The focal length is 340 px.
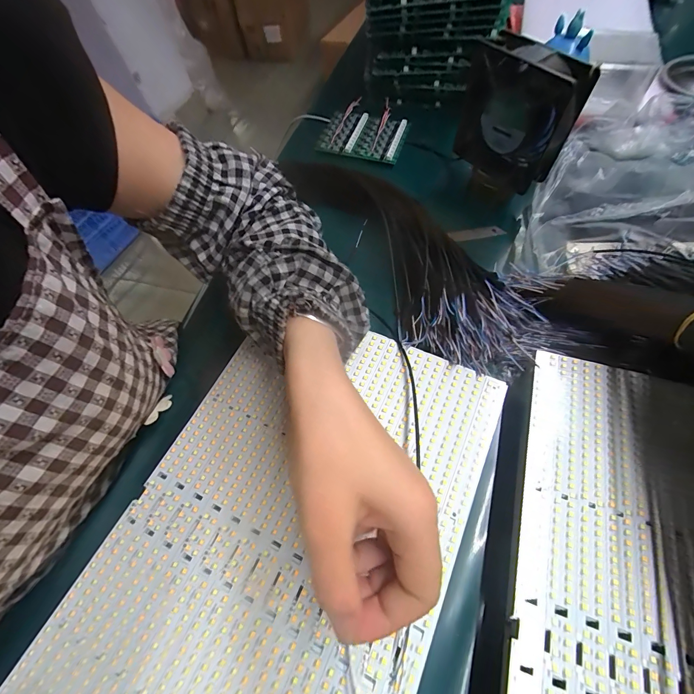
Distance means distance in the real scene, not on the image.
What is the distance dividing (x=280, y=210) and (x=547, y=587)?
13.29 inches

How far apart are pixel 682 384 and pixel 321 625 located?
33.7cm

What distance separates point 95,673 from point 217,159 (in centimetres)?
36.0

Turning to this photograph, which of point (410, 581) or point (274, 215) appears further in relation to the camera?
point (274, 215)

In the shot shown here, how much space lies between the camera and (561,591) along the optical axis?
22.1 cm

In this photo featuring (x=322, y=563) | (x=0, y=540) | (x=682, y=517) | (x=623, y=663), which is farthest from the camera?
(x=682, y=517)

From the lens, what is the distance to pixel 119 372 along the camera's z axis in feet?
0.720

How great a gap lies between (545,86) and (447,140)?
168 millimetres

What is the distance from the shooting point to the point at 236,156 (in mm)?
259

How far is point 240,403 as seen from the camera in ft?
0.976

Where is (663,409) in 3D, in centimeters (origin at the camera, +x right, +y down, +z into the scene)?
(25.7, 5.1, 27.4)

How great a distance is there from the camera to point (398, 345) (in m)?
0.311

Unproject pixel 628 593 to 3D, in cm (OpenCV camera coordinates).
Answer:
(18.2, 15.9, 21.8)

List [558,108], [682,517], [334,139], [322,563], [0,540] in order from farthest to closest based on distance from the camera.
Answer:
[334,139] > [558,108] > [682,517] > [0,540] > [322,563]

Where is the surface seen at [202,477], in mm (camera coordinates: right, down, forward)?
(-116, 105, 270)

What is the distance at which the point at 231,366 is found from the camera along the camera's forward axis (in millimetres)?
315

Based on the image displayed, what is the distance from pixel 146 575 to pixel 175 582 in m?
0.023

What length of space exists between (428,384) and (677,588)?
20.4cm

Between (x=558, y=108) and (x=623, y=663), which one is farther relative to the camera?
(x=558, y=108)

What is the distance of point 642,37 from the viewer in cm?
46.5

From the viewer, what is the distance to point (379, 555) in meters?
0.190

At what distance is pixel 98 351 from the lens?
0.201 metres
